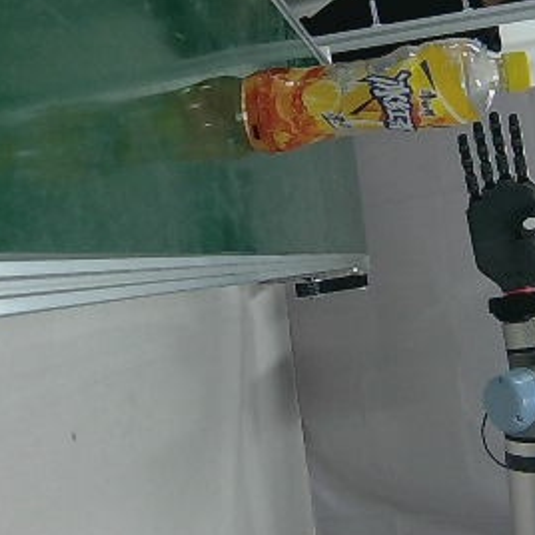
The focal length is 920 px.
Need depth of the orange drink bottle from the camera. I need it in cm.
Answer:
About 72 cm.
